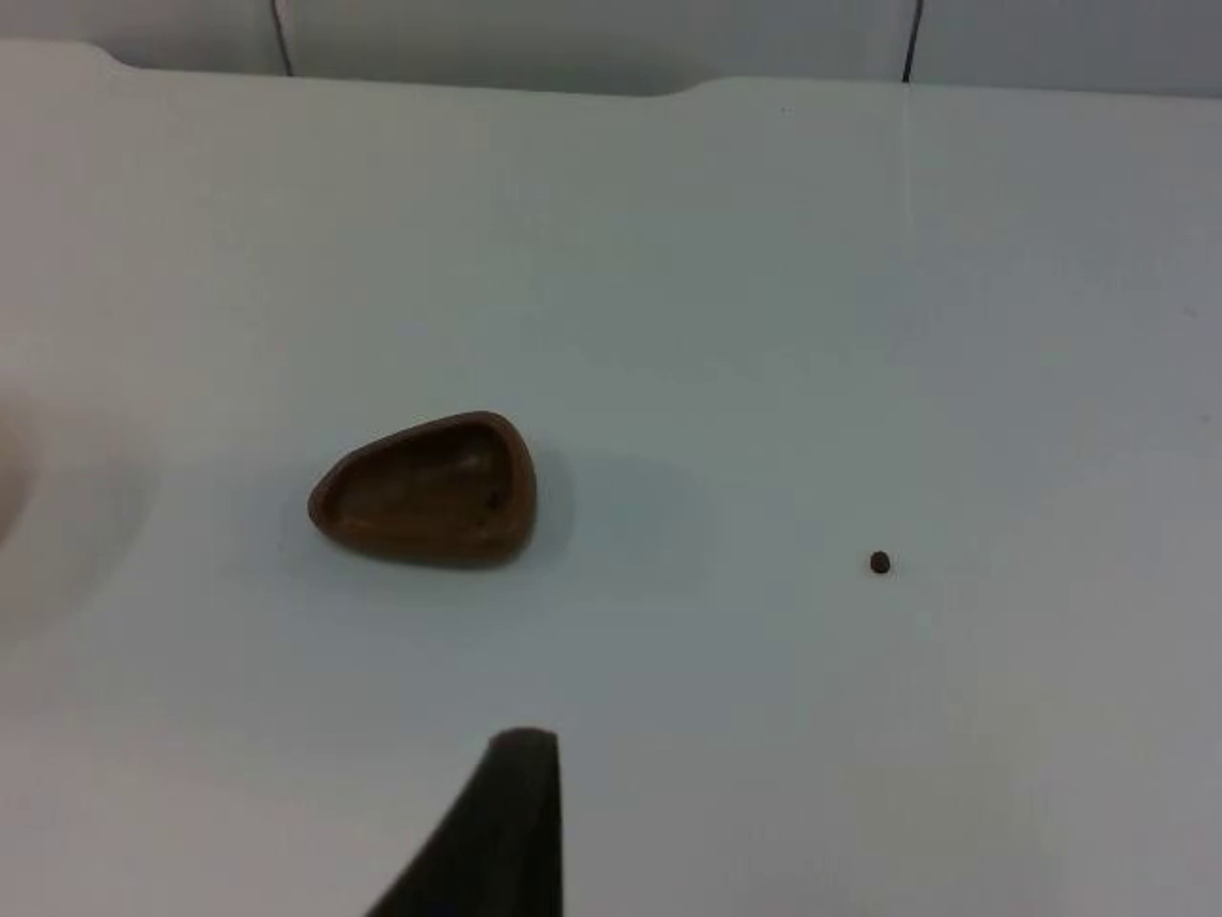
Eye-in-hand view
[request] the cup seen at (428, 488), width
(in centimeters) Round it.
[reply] about 6 cm
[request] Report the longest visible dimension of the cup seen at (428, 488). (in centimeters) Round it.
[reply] about 9 cm
